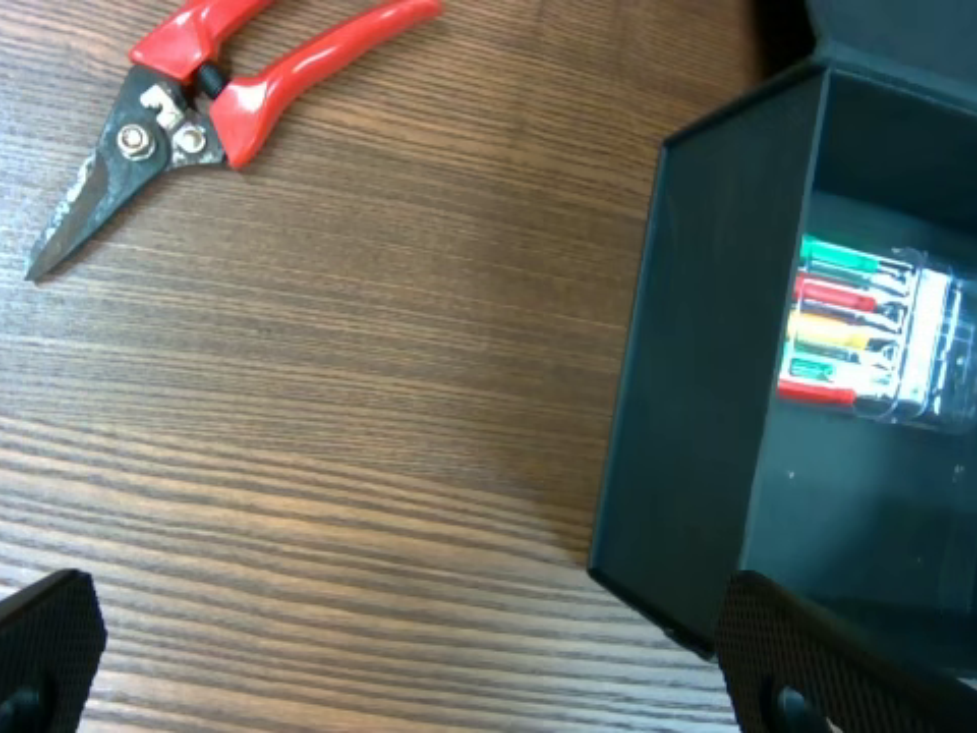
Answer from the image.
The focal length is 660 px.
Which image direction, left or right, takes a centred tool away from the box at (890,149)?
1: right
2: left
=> 2
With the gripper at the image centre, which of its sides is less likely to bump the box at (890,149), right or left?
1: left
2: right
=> 1
